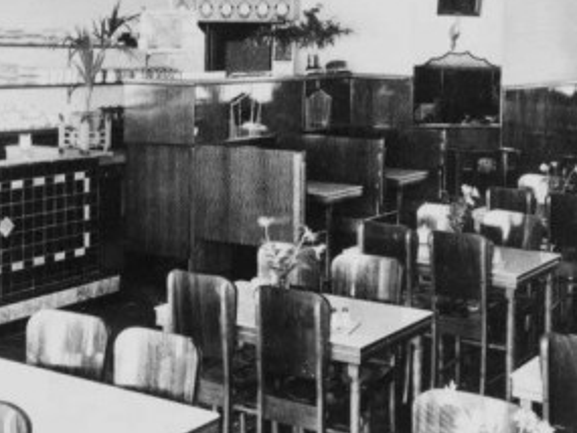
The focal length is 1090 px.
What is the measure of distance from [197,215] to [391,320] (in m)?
4.02

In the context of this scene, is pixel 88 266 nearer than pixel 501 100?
Yes

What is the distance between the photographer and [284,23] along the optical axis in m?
11.7

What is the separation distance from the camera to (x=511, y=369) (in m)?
5.89

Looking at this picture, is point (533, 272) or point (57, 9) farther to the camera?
point (57, 9)

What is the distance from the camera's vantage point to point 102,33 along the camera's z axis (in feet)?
36.2

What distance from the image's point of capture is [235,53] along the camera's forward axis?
12046 millimetres

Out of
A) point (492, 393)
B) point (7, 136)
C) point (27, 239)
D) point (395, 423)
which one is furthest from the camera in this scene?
point (7, 136)

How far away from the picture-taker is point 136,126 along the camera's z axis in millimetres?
8896

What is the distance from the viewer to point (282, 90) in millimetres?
10167

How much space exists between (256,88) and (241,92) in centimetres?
27

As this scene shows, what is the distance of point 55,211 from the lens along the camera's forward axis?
8.18 meters

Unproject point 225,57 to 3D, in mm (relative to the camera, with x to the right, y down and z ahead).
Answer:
(-715, -1805, 12400)

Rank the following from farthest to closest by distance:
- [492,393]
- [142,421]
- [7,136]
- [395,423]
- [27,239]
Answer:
[7,136]
[27,239]
[492,393]
[395,423]
[142,421]

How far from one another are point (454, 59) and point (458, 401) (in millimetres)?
8260

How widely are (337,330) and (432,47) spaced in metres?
7.08

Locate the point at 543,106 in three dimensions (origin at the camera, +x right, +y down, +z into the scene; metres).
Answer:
(2.87, -1.24, 12.43)

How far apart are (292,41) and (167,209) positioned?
3377mm

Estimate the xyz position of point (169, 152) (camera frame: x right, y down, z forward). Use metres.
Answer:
(-0.97, -0.52, 8.84)

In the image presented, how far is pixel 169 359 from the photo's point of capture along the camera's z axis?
391 centimetres

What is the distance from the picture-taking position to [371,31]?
11.5 metres

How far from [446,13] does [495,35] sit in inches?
23.7
